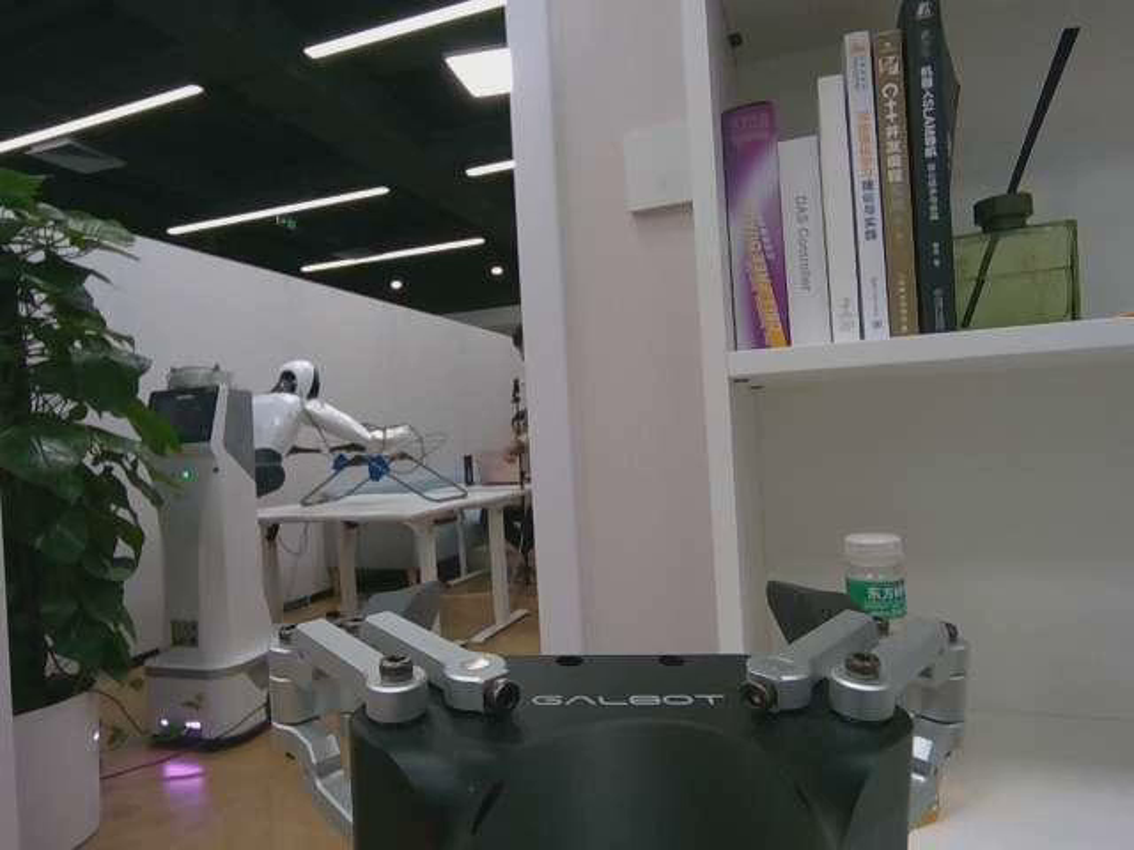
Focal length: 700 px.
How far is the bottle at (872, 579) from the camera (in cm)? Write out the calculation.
True size ~ 3.9 cm
Edges: (845, 581), (903, 578)
Size in pixels = sqrt((903 - 845)**2 + (581 - 578)**2) = 58 px
Depth = focal length * true size / size in pixels = 700 * 3.9 / 58 = 47.1 cm
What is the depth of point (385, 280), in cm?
722.8
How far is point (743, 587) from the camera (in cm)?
52.9
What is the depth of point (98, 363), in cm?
181.8
